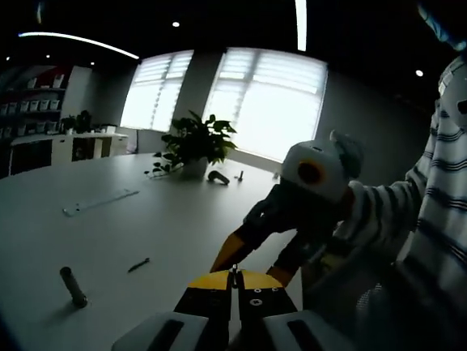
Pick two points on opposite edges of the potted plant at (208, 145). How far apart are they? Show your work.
Physical span ~ 36.8 cm
Opposite edges: (165, 142), (236, 147)
Apparent span = sqrt((236 - 165)**2 + (147 - 142)**2) = 71 px
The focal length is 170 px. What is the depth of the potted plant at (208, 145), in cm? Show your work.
Distance from the camera = focal length * physical span / apparent span = 170 * 36.8 / 71 = 88.1 cm
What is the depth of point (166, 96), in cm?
277.6
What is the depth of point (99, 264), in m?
0.22
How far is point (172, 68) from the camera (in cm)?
260.6
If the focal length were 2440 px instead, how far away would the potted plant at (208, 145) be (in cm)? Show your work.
Distance from the camera = focal length * physical span / apparent span = 2440 * 36.8 / 71 = 1264.7 cm
